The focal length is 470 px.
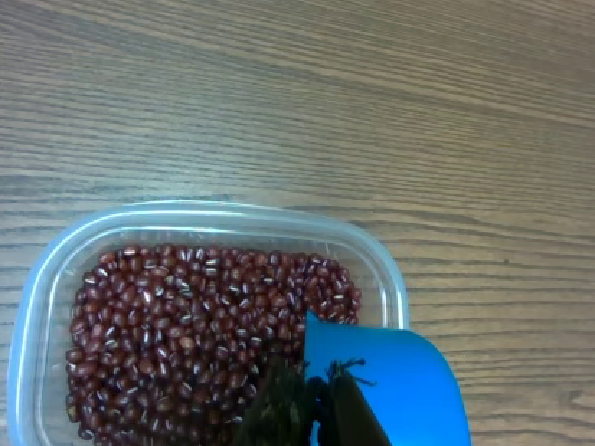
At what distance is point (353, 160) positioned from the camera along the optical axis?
11.91 inches

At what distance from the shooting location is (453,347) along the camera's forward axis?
298 mm

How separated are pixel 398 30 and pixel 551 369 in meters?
0.262

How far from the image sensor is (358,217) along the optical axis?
296 millimetres

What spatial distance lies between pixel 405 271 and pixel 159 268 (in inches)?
6.12

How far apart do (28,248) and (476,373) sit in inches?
10.78

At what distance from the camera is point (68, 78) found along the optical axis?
26.6 centimetres

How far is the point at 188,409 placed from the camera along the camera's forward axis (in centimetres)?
20.3

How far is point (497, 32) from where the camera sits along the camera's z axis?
1.162ft

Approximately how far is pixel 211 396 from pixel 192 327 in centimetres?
3.1

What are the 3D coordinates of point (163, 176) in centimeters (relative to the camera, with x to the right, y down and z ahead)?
(-7.6, -2.7, 27.0)

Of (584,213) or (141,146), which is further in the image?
(584,213)

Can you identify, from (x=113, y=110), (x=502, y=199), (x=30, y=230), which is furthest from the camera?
(x=502, y=199)

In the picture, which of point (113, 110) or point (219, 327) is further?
point (113, 110)

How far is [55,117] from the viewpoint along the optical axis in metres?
0.261

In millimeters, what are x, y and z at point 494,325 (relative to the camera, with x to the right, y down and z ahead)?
(134, 70, 308)

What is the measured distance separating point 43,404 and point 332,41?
262 millimetres

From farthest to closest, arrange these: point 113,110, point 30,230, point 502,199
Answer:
point 502,199 → point 113,110 → point 30,230

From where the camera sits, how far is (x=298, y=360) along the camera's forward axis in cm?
22.5

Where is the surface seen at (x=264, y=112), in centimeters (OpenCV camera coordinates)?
(-2.0, -6.9, 29.3)

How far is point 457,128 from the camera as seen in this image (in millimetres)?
328

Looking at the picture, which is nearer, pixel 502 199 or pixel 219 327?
pixel 219 327

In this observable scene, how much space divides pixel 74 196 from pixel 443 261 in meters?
0.226
